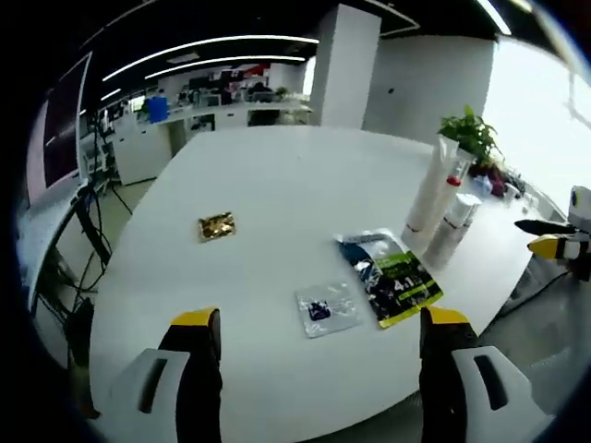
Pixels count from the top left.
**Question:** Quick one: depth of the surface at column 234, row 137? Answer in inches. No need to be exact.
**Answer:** 30

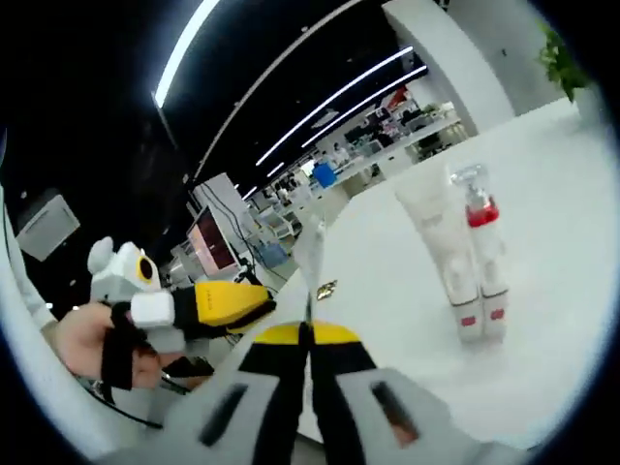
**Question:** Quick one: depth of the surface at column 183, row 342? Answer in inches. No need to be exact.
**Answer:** 4

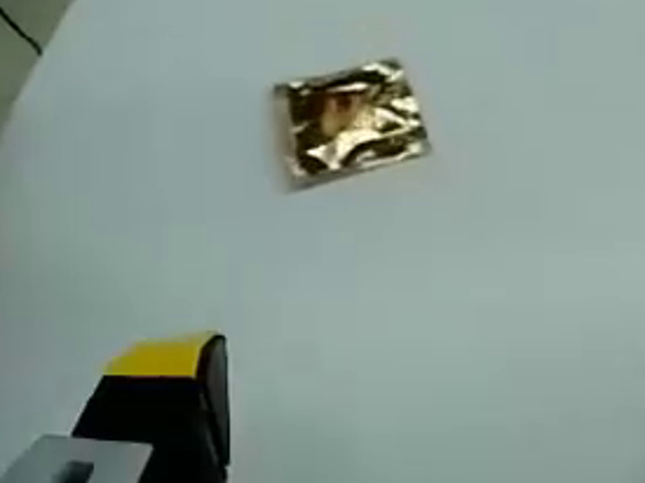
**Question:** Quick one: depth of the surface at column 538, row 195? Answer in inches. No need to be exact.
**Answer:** 7

